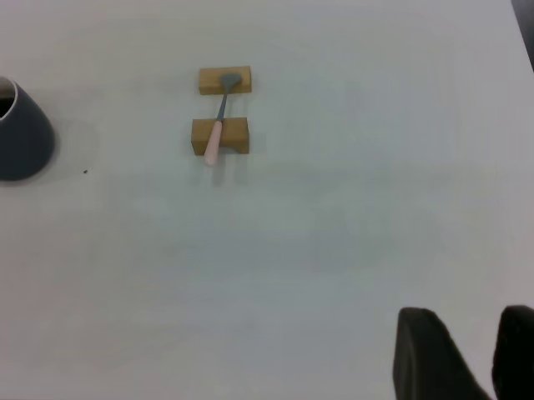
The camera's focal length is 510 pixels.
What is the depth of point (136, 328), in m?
0.476
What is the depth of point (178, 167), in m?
0.562
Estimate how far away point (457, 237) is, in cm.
51.0
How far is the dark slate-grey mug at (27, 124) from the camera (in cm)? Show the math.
Actual size ≈ 9.2 cm
Edges: (27, 94), (27, 177)
Size in the image = 177 − 94 = 83 px
Depth = focal length × actual size / size in the image = 510 × 9.2 / 83 = 56.5 cm
